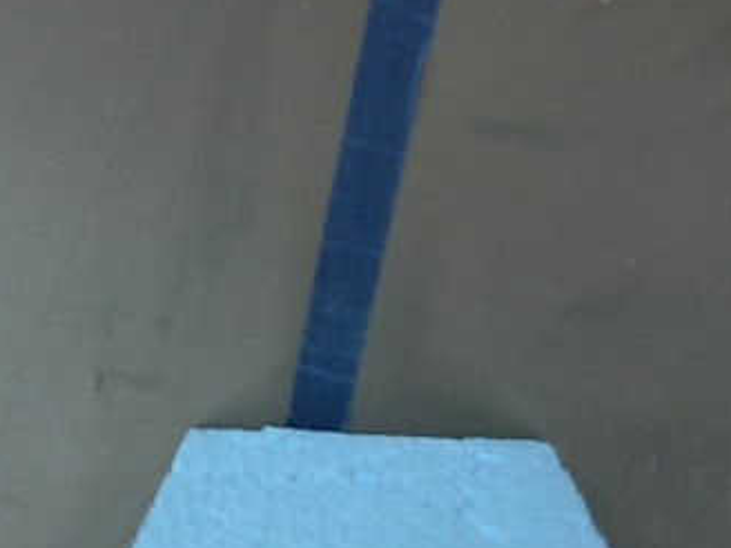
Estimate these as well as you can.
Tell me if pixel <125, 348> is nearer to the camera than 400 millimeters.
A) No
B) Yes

B

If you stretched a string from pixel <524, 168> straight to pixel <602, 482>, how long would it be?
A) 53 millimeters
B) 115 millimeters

A

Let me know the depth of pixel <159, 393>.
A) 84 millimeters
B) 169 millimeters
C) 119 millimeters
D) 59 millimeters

B

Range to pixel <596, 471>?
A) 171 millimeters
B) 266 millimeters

A

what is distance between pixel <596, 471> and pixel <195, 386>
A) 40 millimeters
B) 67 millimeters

B

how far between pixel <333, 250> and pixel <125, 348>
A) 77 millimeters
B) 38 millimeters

B

